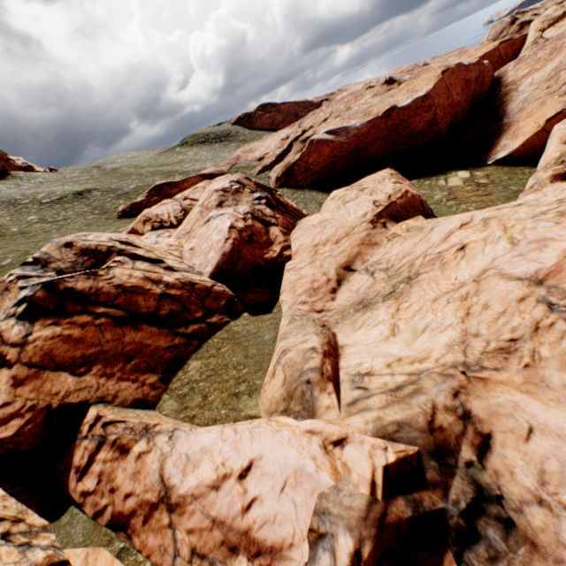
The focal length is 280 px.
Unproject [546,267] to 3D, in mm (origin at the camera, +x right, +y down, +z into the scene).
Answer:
(10030, -590, 10789)

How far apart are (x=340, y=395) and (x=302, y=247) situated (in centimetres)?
1280

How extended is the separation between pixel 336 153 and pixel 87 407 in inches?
1464

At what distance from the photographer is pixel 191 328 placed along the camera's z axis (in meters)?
17.4

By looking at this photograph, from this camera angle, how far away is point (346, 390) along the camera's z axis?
39.1 feet

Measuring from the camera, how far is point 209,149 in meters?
64.3

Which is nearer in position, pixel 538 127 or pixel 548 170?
pixel 548 170

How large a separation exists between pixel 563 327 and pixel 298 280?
522 inches

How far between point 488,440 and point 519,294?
5655mm

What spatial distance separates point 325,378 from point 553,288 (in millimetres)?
9106

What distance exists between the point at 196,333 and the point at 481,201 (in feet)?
92.6

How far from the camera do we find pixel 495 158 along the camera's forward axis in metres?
32.9

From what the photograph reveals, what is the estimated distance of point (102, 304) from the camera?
51.8ft

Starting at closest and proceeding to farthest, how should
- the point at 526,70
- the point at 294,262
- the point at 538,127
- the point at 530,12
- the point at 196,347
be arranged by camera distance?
the point at 196,347 < the point at 294,262 < the point at 538,127 < the point at 526,70 < the point at 530,12

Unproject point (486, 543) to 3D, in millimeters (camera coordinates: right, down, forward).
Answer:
(5636, 7201, 7824)

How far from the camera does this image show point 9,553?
884 cm

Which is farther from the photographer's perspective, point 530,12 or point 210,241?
point 530,12

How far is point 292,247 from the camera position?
23.1m

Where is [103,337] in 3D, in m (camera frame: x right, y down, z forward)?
(-9.47, 2.88, 14.97)

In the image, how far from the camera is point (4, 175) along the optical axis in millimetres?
53031

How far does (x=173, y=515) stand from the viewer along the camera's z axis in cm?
1006

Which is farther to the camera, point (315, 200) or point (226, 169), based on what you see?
point (226, 169)

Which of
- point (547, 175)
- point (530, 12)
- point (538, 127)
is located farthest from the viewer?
point (530, 12)
